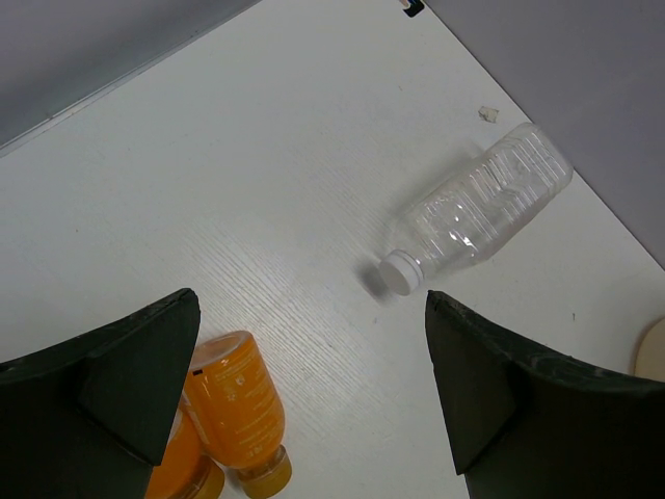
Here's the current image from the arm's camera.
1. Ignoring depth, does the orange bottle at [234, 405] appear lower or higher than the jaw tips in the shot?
In the shot, the orange bottle at [234, 405] appears lower than the jaw tips.
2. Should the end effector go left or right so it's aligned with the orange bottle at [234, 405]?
For the orange bottle at [234, 405], it's left.
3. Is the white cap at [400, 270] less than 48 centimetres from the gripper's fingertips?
Yes
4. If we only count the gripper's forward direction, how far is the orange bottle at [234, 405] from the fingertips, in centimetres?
Approximately 1.2 centimetres.
